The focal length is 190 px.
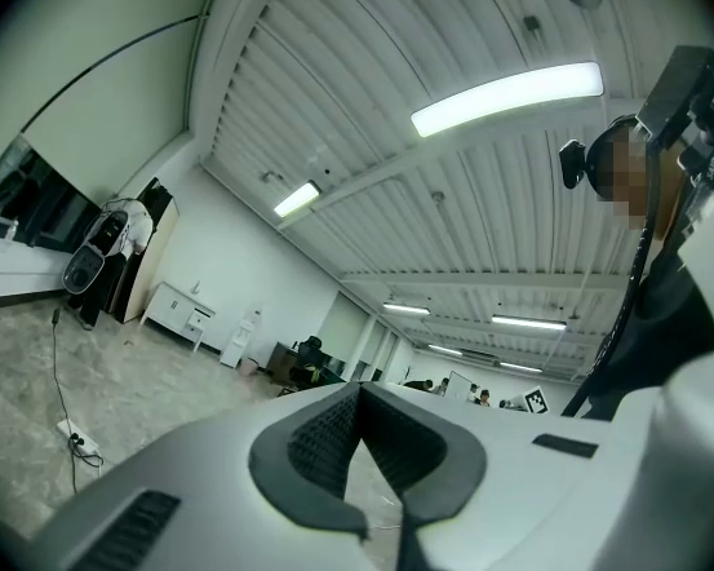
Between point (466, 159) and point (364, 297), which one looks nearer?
point (466, 159)

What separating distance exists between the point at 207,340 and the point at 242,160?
329.8 centimetres

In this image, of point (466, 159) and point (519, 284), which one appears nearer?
point (466, 159)

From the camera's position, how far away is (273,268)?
158.08 inches

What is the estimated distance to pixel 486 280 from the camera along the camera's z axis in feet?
8.217

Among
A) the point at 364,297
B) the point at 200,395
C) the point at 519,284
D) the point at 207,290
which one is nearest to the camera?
the point at 200,395

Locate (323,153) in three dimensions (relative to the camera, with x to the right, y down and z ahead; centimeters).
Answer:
(-39.4, -155.4, 201.2)

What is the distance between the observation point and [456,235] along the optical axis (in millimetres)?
2283

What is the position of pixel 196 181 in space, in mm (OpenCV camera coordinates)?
(-3049, -1987, 2832)

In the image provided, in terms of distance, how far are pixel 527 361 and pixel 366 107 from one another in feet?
19.842

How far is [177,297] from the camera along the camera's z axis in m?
2.443

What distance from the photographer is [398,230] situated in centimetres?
270.3

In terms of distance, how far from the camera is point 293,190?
286.9 centimetres

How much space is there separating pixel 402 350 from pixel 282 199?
501.4 centimetres

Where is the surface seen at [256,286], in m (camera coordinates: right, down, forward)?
(-2.085, 0.012, 3.775)

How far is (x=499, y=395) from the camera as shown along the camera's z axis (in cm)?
411.9

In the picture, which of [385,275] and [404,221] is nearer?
[404,221]

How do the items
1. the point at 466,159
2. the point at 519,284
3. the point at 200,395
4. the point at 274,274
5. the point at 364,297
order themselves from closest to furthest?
the point at 466,159 → the point at 200,395 → the point at 519,284 → the point at 274,274 → the point at 364,297

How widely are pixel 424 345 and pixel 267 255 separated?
16.386ft

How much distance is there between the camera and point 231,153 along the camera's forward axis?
2540 mm

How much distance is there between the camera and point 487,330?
381.7 cm

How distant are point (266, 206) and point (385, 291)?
3365mm

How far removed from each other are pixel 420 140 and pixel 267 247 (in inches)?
138.63
